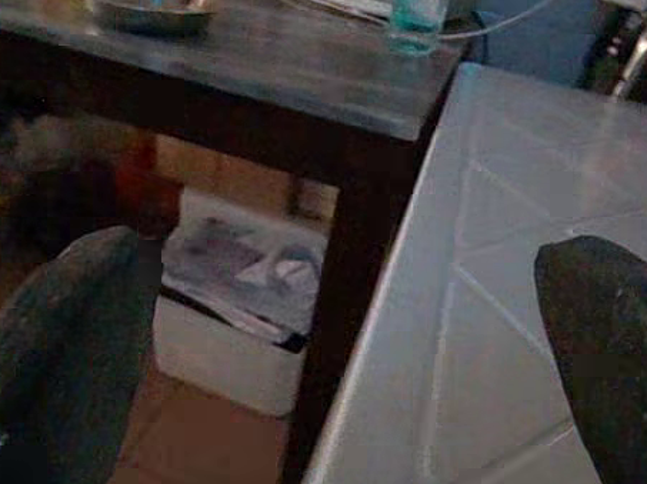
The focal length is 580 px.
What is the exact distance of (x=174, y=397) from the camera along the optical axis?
107.5 cm

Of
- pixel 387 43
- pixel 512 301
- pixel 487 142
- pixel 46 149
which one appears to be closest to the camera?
pixel 512 301

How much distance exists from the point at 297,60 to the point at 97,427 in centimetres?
56.7

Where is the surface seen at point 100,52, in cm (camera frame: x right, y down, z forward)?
(-21.5, -18.4, 55.6)

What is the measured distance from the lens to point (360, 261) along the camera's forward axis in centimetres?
60.8

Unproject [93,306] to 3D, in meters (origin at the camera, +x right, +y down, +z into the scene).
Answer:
(-0.029, 0.008, 0.073)

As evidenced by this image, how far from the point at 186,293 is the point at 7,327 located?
928 mm

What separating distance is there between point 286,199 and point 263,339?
11.56 inches

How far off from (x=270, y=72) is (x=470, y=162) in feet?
0.727

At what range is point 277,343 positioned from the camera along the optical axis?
3.117 feet

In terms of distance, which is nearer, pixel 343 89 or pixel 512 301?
pixel 512 301

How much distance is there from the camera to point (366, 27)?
2.651ft

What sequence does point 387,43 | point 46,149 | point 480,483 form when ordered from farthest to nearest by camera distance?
1. point 46,149
2. point 387,43
3. point 480,483

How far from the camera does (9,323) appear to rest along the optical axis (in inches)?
2.59

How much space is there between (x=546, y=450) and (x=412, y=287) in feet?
0.310

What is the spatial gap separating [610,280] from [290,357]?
0.910m

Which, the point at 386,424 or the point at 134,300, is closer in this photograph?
the point at 134,300

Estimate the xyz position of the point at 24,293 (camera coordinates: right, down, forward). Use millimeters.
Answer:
(-37, 6, 71)

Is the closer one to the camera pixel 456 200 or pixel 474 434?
pixel 474 434

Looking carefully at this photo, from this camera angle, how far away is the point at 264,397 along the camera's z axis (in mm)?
1042

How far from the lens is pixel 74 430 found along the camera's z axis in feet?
0.226

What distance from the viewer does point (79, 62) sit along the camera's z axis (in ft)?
1.901

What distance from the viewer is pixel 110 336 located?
79mm
